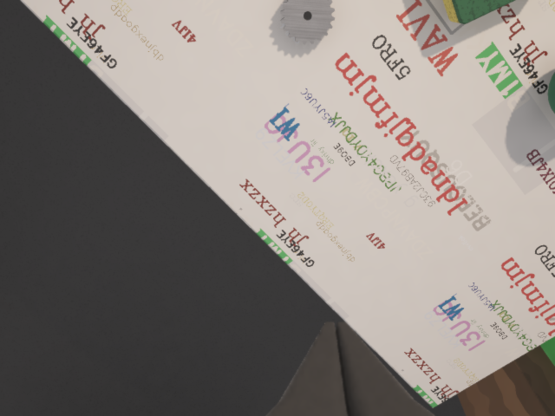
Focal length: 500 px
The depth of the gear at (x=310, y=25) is 13.9in.
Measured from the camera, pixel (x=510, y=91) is 15.0in away.
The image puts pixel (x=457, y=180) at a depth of 16.2in.
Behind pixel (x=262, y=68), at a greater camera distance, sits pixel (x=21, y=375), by 48.3in.
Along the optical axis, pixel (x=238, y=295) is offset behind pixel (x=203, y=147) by 41.7in.
